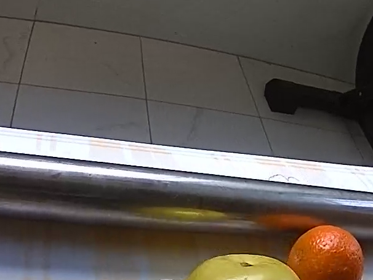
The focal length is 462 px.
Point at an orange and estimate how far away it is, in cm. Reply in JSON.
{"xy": [326, 261], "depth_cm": 19.2}
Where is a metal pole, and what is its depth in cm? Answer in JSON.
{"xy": [125, 191], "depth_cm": 18.9}
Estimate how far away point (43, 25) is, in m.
1.089
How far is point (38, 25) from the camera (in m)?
1.080
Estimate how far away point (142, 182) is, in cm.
19.3
